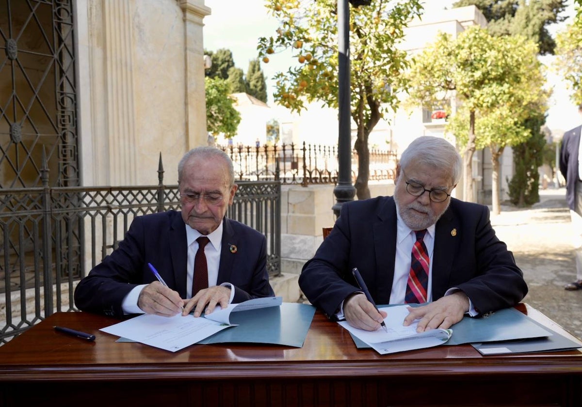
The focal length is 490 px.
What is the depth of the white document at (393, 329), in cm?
167.8
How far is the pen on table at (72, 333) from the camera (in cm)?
178.9
